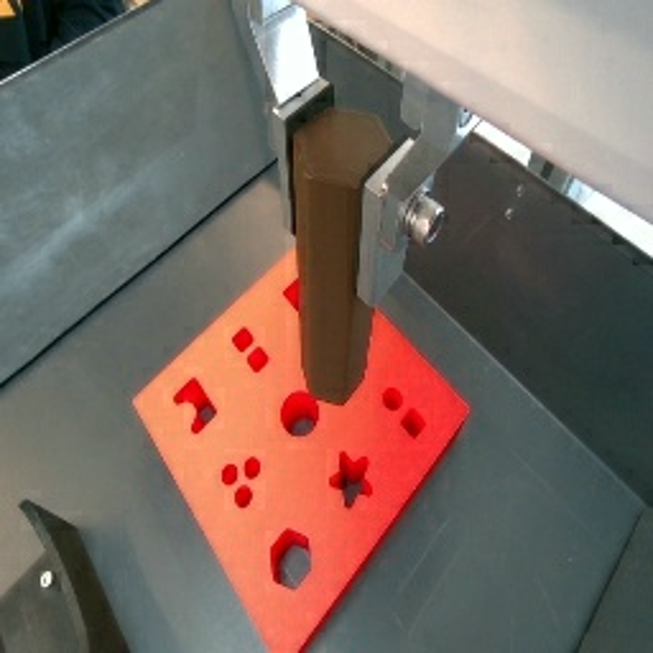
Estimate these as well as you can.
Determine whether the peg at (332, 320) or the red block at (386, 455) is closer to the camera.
the peg
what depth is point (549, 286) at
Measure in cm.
approx. 34.9 cm
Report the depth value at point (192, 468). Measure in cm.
approx. 35.5 cm
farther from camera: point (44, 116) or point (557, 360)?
point (44, 116)
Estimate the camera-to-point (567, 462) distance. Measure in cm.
approx. 39.3 cm
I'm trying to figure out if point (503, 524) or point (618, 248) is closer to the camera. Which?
point (618, 248)
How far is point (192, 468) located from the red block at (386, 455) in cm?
approx. 17.3 cm
